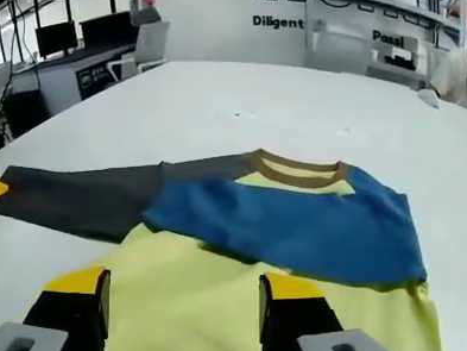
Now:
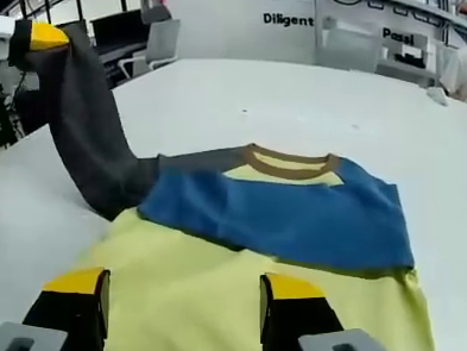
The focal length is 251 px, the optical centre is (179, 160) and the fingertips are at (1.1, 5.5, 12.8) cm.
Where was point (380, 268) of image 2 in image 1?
[394, 281]
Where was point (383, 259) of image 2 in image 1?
[396, 272]
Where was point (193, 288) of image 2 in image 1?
[202, 301]
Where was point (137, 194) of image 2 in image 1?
[141, 201]
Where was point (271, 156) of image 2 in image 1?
[281, 163]
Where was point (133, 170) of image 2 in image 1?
[135, 177]
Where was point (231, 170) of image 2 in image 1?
[240, 178]
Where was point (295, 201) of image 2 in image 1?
[307, 210]
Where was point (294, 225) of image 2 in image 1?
[307, 235]
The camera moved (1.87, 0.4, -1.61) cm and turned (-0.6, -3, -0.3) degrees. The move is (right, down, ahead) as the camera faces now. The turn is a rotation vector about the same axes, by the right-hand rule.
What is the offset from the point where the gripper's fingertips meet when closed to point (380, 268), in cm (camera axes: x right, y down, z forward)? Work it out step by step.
In image 1: (394, 281)
Lens distortion: too large to triangulate
Depth ≈ 15.8 cm
Right of the camera ≈ 18.3 cm
Down from the camera ≈ 9.8 cm
Offset = (right, down, depth) - fingertips = (18.3, 9.8, 15.8) - (1.1, 5.5, 12.8) = (17.2, 4.3, 3.0) cm
Between the fingers? no
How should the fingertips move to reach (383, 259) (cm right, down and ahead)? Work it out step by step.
In image 1: (396, 272)
Lens distortion: too large to triangulate
Depth ≈ 16.3 cm
Right of the camera ≈ 19.0 cm
Down from the camera ≈ 9.3 cm
Offset = (right, down, depth) - fingertips = (19.0, 9.3, 16.3) - (1.1, 5.5, 12.8) = (17.9, 3.8, 3.5) cm
Between the fingers? no
